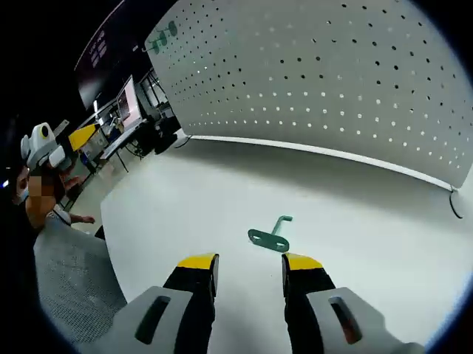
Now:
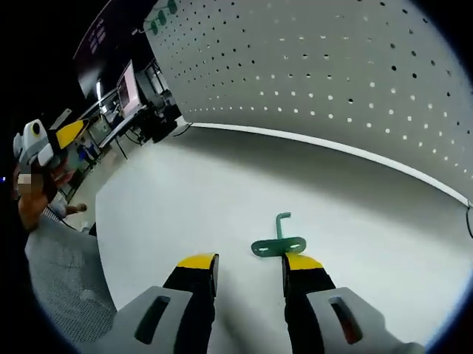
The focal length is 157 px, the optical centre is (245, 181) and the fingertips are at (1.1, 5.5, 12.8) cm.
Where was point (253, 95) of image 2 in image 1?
[250, 110]
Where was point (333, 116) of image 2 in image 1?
[327, 126]
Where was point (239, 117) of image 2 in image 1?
[237, 130]
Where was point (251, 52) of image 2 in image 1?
[247, 73]
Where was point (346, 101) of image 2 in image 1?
[338, 113]
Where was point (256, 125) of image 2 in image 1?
[254, 137]
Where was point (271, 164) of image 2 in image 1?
[269, 169]
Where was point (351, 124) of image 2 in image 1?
[343, 132]
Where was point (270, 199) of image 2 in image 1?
[268, 202]
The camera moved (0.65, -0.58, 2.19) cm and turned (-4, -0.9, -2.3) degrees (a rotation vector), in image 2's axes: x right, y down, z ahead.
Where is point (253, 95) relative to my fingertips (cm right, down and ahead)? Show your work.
Same point in image 1: (250, 110)
Lens distortion: too large to triangulate
Depth by eye ≈ 21.7 cm
Right of the camera ≈ 1.3 cm
Down from the camera ≈ -13.3 cm
Offset = (right, down, depth) - fingertips = (1.3, -13.3, 21.7) - (1.1, 5.5, 12.8) = (0.2, -18.8, 8.9) cm
Between the fingers? no
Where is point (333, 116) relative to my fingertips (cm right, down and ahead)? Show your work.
Same point in image 1: (327, 126)
Lens distortion: too large to triangulate
Depth by eye ≈ 16.2 cm
Right of the camera ≈ 11.1 cm
Down from the camera ≈ -8.2 cm
Offset = (right, down, depth) - fingertips = (11.1, -8.2, 16.2) - (1.1, 5.5, 12.8) = (10.0, -13.7, 3.4) cm
Between the fingers? no
